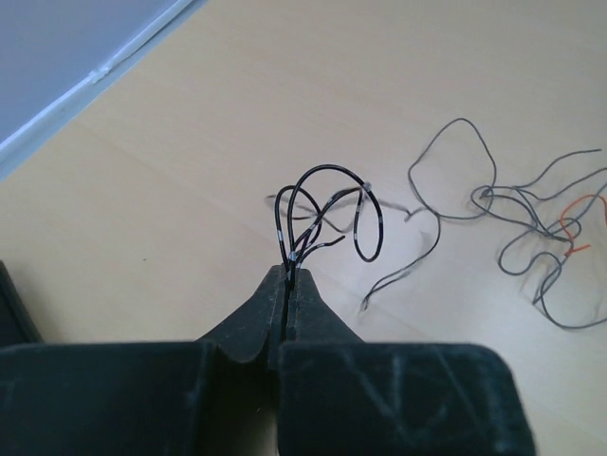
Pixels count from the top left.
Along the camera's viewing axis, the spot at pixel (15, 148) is 16.2 inches out.
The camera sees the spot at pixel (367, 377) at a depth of 1.3 inches.
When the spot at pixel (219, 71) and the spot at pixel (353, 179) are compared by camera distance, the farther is the spot at pixel (219, 71).
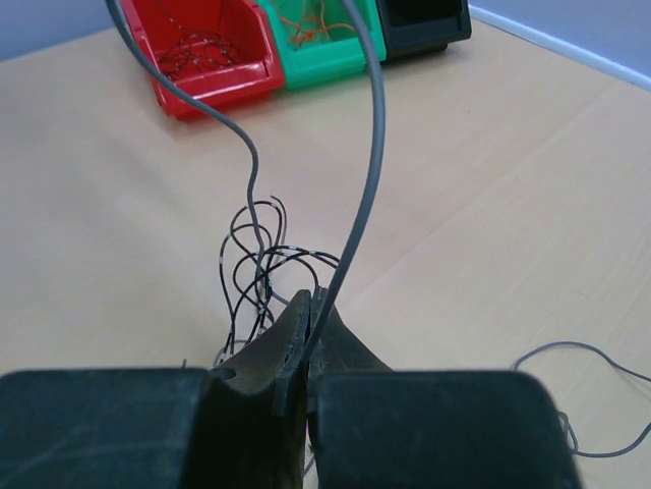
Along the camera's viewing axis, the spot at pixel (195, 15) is 18.3 inches out.
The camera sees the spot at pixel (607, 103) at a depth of 17.4 inches.
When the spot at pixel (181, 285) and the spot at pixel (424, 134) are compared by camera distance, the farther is the spot at pixel (424, 134).
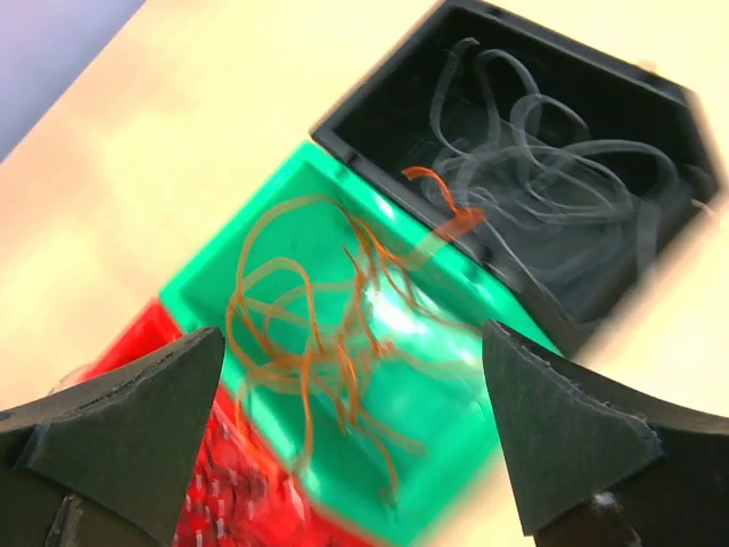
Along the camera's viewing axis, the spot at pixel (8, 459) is 2.4 inches out.
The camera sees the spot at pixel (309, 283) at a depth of 11.7 inches.
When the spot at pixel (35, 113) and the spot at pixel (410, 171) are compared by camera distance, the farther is the spot at pixel (35, 113).
